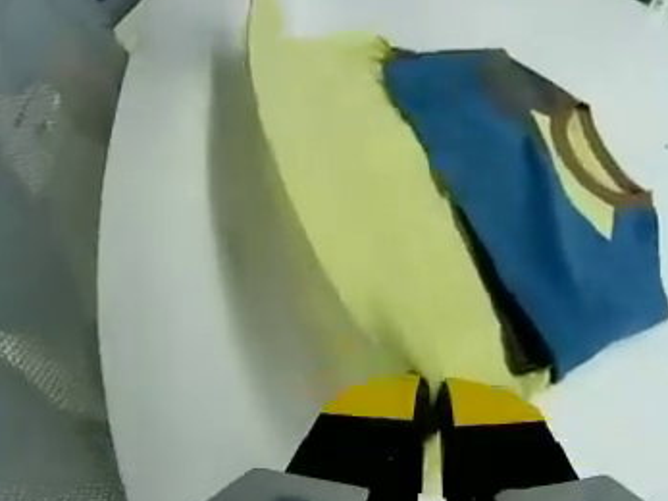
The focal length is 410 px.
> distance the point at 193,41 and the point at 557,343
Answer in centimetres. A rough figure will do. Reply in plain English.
distance from the point at 193,41 to the point at 557,343 is roughly 40 centimetres
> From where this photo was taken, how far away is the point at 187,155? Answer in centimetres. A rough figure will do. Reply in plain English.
In camera coordinates, the point at 187,155 has a depth of 28 centimetres.
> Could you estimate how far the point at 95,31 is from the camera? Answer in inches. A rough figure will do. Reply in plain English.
The point at 95,31 sits 11 inches from the camera.
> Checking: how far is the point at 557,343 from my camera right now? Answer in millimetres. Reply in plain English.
The depth of the point at 557,343 is 218 millimetres.
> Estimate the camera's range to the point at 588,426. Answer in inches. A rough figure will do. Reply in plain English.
From the viewpoint of this photo, the point at 588,426 is 8 inches away.
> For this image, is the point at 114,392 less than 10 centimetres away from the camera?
No.
